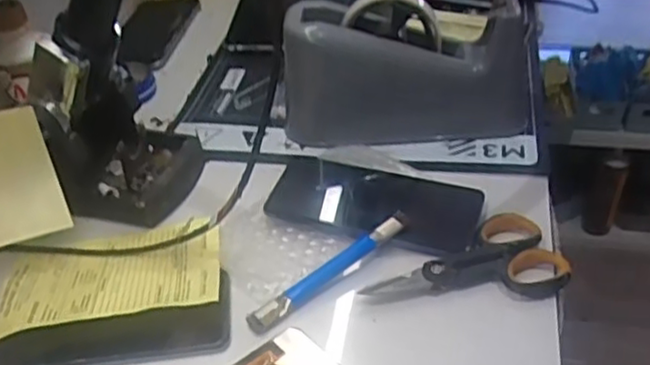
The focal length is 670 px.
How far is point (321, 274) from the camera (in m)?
0.453
